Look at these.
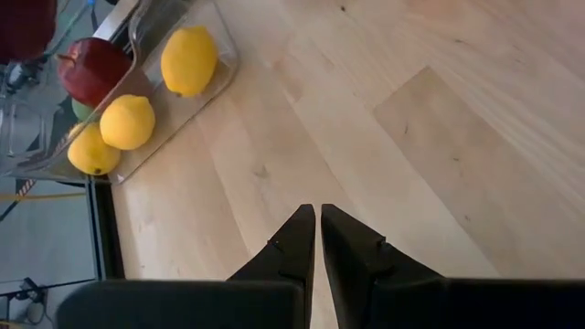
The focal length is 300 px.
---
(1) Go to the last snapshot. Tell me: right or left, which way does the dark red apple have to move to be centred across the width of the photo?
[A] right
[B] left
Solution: A
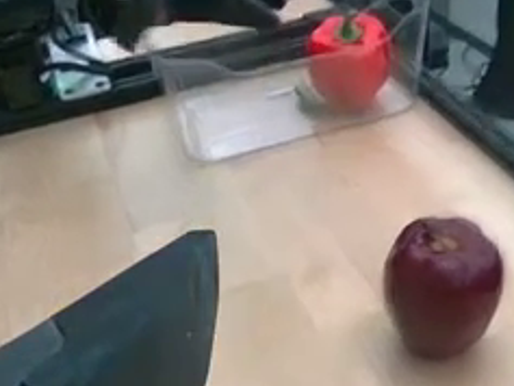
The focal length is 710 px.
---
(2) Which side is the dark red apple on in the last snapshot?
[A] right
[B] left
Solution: A
